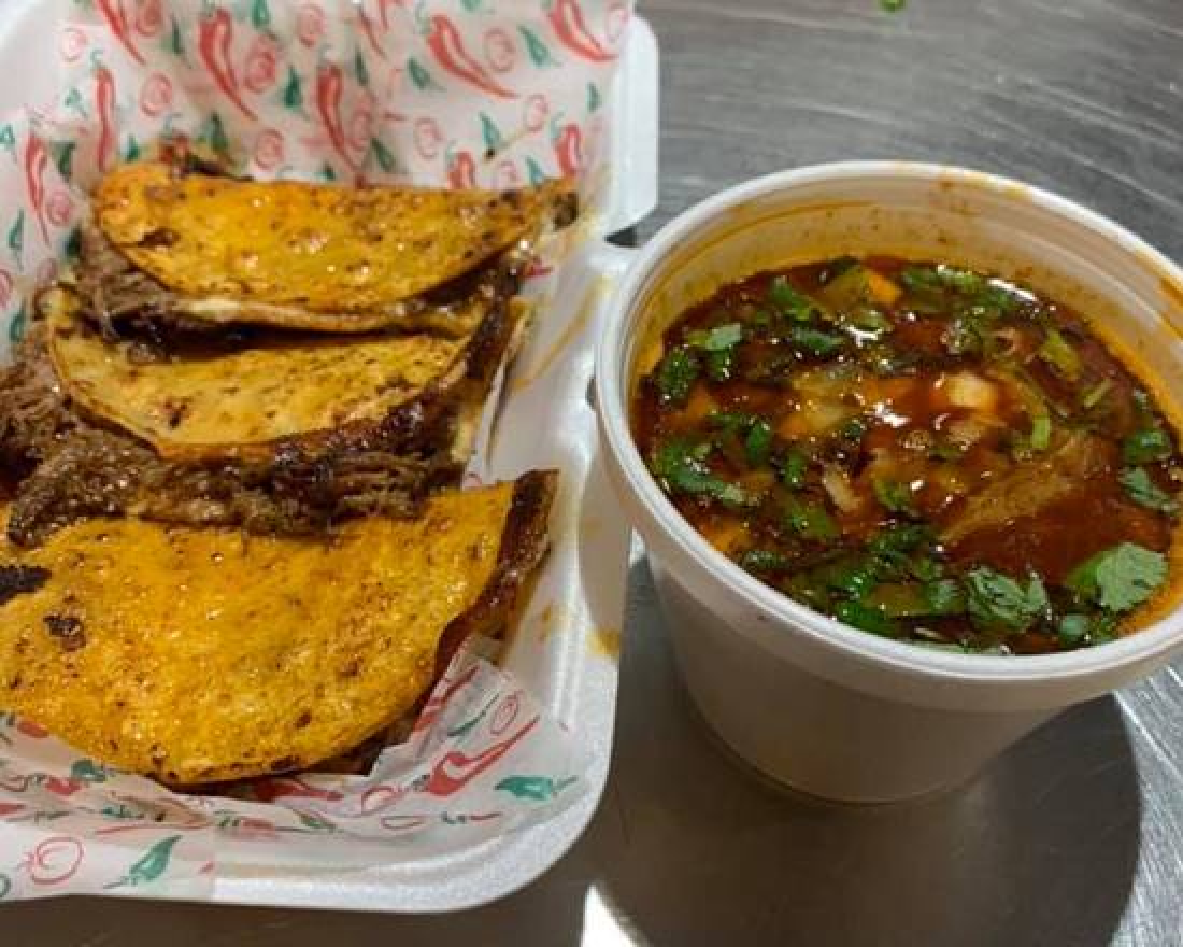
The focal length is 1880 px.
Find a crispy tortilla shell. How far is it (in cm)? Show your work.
Location: (306, 244)
Endpoints: (104, 235), (568, 201)
Span in the image = √((568 − 104)² + (235 − 201)²) = 465 px
True span ≈ 13.5 cm
Distance = focal length × true span / span in the image = 1880 × 13.5 / 465 = 54.6 cm
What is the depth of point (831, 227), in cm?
47.9
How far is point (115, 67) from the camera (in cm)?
56.6
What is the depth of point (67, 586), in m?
0.457
